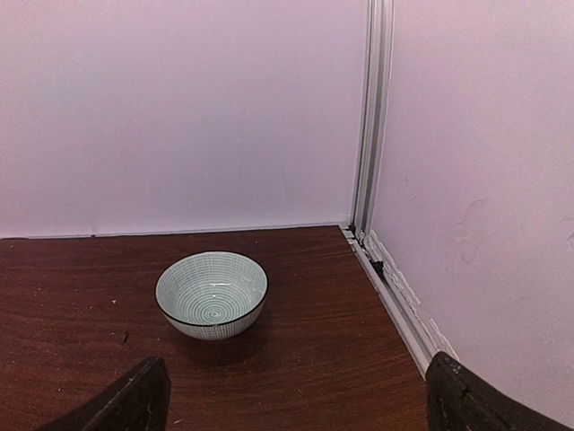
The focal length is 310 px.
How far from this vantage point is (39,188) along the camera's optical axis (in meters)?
0.419

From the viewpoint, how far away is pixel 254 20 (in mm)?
376

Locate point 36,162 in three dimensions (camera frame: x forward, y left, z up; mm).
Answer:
(399, 449, 91)

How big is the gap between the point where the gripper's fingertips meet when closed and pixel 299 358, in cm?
20.2

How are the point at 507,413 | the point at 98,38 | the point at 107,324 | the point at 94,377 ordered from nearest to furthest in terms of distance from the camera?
the point at 507,413 → the point at 94,377 → the point at 107,324 → the point at 98,38

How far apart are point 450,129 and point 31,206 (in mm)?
686

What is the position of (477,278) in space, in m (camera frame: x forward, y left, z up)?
(0.268, -0.191, -0.067)

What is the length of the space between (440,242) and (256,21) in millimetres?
389

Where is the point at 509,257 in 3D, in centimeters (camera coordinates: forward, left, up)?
(22.5, -19.8, -3.9)

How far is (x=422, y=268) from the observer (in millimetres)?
371

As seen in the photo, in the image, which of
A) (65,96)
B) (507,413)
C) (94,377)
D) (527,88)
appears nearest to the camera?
(507,413)

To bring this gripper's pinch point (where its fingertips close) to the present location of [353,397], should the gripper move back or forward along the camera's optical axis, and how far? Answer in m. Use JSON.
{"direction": "forward", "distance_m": 0.141}

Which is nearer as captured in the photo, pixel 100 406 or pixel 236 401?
pixel 100 406

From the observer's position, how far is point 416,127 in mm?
363

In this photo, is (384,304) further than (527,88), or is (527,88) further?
(384,304)

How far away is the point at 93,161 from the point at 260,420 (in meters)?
0.448

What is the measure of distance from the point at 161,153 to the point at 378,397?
1.425 feet

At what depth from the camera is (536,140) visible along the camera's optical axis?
0.609ft

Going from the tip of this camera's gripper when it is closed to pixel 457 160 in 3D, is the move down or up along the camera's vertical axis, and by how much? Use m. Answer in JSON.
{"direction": "up", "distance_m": 0.112}

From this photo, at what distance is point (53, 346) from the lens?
24.3cm

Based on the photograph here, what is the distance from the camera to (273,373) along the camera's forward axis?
25.8 cm

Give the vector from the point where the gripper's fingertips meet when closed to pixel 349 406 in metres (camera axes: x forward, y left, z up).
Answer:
(0.133, -0.049, -0.113)

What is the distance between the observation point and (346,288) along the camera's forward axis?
37.1 cm

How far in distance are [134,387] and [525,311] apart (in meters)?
0.285

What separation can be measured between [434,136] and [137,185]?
0.444 meters

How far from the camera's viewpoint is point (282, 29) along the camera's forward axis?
0.388 meters
